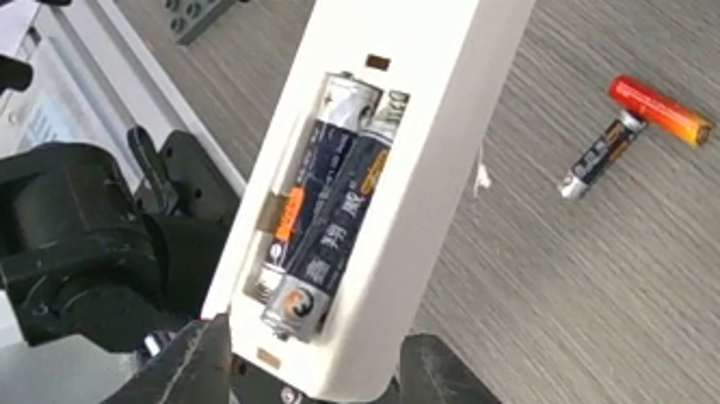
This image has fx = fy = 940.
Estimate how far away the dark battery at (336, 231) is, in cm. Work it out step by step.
Actual size ≈ 4.9 cm
Edges: (283, 338), (404, 95)
Size in pixels = √((404 − 283)² + (338 − 95)²) = 271 px
Distance from the camera = focal length × actual size ÷ size in pixels = 940 × 4.9 ÷ 271 = 17.0 cm
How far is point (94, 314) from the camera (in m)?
0.423
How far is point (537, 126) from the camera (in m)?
0.403
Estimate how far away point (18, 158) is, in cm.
43.0
